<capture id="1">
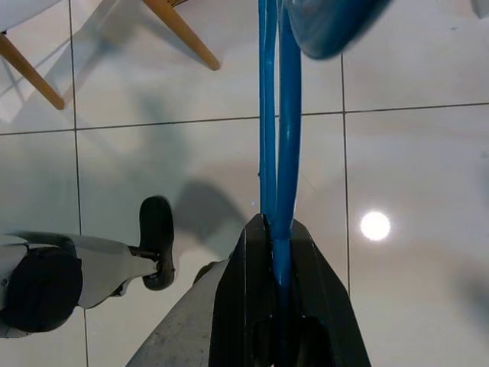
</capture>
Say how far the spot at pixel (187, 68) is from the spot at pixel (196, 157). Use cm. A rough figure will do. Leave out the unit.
19

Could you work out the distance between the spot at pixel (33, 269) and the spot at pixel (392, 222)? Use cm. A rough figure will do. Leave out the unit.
55

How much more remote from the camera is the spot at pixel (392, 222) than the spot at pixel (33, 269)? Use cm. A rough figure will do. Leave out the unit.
27

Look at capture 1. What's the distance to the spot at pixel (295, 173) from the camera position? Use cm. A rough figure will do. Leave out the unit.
7

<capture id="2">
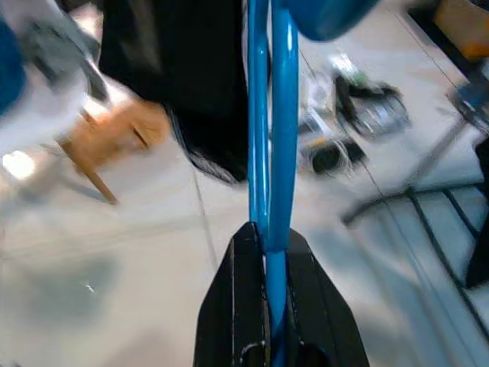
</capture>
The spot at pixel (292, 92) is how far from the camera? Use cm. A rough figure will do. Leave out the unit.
7

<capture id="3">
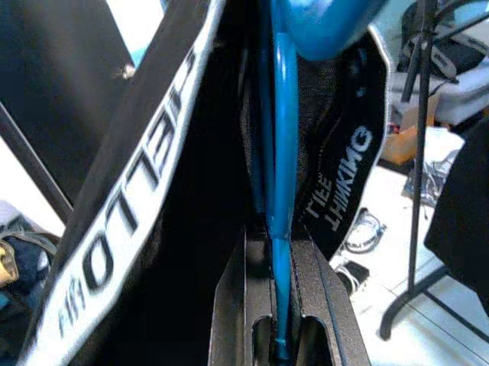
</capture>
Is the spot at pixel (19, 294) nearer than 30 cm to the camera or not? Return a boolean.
false

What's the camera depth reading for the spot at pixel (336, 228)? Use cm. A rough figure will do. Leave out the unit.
14

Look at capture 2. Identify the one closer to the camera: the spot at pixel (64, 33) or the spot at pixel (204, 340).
spot at pixel (204, 340)

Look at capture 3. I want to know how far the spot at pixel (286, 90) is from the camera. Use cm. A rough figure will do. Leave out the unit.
7

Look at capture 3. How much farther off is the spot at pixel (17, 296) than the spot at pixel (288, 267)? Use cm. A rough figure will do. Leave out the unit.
56

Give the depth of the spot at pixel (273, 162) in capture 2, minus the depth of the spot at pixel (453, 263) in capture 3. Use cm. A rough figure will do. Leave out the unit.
-55

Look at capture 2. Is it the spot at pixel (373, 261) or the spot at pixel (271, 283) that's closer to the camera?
spot at pixel (271, 283)

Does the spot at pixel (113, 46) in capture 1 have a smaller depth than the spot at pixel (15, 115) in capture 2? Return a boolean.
true

